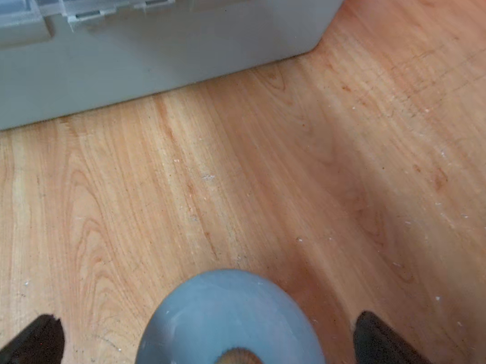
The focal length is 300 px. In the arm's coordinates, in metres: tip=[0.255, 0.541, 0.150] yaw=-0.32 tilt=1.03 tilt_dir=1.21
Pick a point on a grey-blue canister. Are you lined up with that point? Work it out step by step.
Grey-blue canister: at (231, 354)
Spot straight below the gripper: (202, 336)
Error right in the image ≈ 0.011 m
Error up in the image ≈ -0.005 m
Image right, in the arm's axes = (cos(yaw), sin(yaw)) = (cos(-0.32), sin(-0.32)) = (0.949, -0.315)
Image up, in the arm's axes = (-sin(yaw), cos(yaw)) = (0.315, 0.949)
Move = error right × image right + error up × image up = 0.011 × (0.949, -0.315) + (-0.005) × (0.315, 0.949) = (0.009, -0.008) m
Target = tip + move = (0.255, 0.541) + (0.009, -0.008) = (0.264, 0.533) m
Distance to move = √(0.009² + (-0.008)²) = 0.012 m
Lined up (within 0.02 m)? 0.012 < 0.02, so yes
